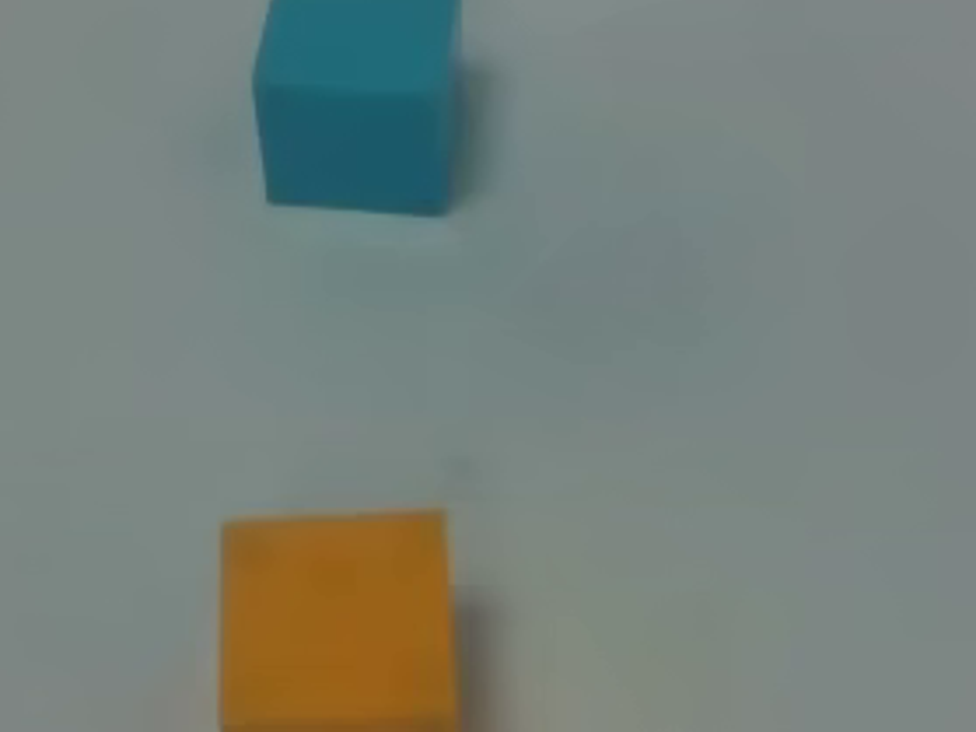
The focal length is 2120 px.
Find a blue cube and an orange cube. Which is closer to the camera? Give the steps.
Blue cube: pixel (362, 75), depth ≈ 44.6 cm
Orange cube: pixel (337, 660), depth ≈ 36.2 cm
Depths: 36.2 < 44.6
Closer to the camera: orange cube
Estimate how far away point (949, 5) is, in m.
0.516
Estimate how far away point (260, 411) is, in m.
0.438
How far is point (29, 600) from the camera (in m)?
0.410
